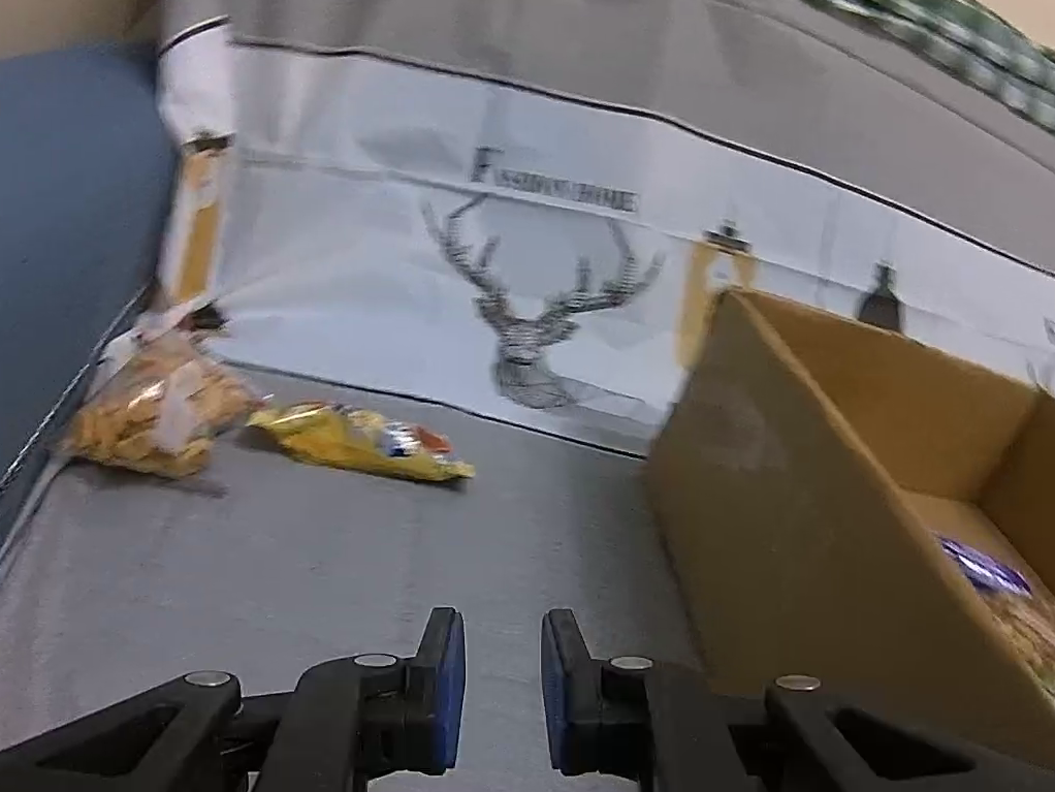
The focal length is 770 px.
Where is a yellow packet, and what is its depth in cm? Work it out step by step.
Location: (365, 450)
Endpoints: (246, 421), (460, 458)
Size in the image = √((460 - 246)² + (458 - 421)²) = 217 px
Real size ≈ 11.1 cm
Distance = focal length · real size / size in the image = 770 · 11.1 / 217 = 39.4 cm
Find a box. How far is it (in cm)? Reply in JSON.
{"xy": [789, 476], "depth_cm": 30.0}
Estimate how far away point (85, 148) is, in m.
0.318
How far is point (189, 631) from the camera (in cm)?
26.7
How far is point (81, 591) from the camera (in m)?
0.263
